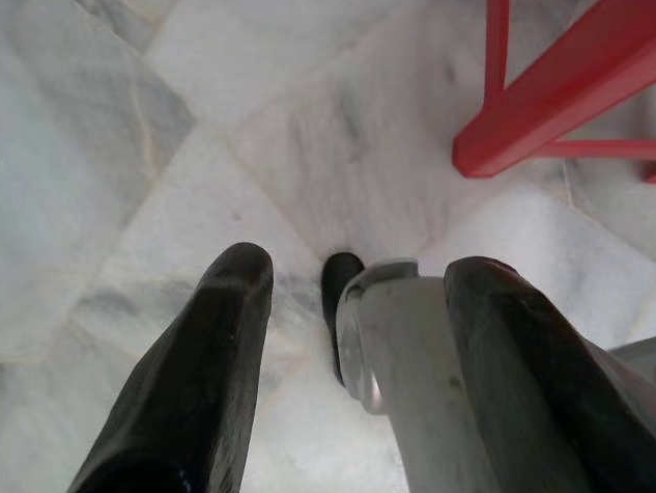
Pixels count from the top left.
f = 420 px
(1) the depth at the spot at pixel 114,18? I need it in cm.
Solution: 63.8cm.
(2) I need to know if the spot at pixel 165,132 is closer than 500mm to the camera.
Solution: No.
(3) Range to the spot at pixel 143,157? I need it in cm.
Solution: 63.5cm.
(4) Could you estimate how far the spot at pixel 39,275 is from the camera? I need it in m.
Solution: 0.634m.
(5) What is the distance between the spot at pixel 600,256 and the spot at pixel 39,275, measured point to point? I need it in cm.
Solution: 85.4cm.
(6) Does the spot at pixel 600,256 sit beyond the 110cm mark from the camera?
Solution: No.
